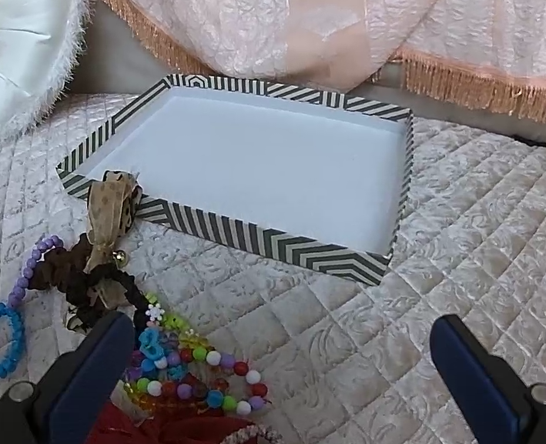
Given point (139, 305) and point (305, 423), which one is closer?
point (305, 423)

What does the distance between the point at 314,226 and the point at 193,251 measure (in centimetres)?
10.3

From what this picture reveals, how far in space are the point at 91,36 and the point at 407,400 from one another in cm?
65.5

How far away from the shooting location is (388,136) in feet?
1.300

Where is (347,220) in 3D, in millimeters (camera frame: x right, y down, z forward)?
(65, -1, 308)

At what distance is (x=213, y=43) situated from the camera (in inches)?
15.66

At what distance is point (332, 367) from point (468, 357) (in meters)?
0.152

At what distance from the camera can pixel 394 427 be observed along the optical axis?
7.34 inches

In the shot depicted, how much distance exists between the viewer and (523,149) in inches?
15.64

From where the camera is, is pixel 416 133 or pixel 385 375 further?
pixel 416 133

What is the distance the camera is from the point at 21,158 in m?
0.412

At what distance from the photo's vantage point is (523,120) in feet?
1.299

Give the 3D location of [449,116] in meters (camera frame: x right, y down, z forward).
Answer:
(0.237, -0.141, 0.426)

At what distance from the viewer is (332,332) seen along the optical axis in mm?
239

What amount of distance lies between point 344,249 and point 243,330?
0.090m

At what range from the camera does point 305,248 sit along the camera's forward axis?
25.5 centimetres

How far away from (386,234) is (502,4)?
318mm

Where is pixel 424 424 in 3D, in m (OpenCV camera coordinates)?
(0.094, 0.128, 0.185)

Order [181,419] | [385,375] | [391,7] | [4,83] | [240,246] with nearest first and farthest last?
[181,419] → [385,375] → [240,246] → [391,7] → [4,83]

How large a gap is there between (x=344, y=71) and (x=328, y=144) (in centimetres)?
9.9

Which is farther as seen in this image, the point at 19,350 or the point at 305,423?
the point at 19,350

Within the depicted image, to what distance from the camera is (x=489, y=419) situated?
2.59 inches

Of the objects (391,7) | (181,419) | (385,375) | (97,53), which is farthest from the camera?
(97,53)
